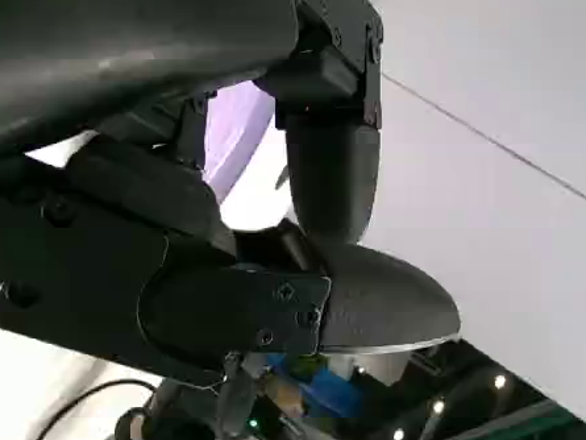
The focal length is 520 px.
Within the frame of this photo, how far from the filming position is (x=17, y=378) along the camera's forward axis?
1.098ft

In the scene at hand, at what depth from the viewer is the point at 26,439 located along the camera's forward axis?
405 millimetres

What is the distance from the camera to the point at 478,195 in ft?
2.276

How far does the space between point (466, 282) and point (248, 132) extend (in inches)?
20.51

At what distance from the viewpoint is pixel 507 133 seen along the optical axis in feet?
2.068

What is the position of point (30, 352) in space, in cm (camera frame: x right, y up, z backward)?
(-16.3, -8.2, -33.1)

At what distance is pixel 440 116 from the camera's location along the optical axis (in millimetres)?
657

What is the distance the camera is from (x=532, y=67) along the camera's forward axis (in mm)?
576

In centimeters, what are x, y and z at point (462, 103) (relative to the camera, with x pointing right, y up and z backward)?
(21.2, 14.6, -63.4)

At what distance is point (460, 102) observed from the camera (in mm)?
634

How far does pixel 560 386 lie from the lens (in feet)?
2.704

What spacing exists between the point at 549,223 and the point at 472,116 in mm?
179

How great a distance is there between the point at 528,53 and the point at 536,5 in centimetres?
5.3

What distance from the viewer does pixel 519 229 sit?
697 millimetres

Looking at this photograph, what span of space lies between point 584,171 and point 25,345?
60.9 cm

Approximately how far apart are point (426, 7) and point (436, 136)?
0.166m

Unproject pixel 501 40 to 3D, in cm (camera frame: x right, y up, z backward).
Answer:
(23.7, 20.6, -57.1)
